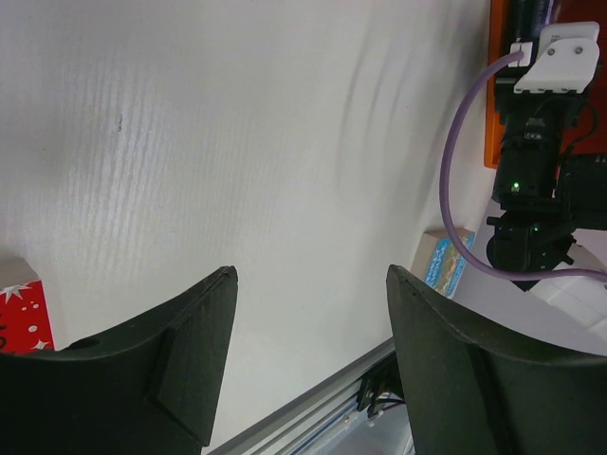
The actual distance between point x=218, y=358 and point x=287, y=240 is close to 183 mm.
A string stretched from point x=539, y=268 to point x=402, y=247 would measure 161 mm.
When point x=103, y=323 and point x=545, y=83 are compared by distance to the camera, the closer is point x=103, y=323.
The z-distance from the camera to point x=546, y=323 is 755 mm.
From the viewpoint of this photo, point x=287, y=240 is 301 mm away.
